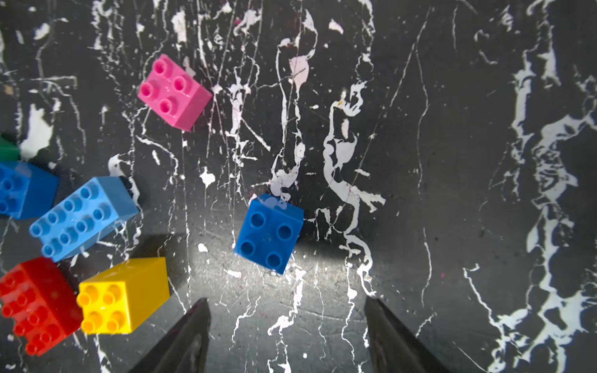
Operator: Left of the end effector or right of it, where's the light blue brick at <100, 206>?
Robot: left
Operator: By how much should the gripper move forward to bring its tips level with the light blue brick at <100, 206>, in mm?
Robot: 61
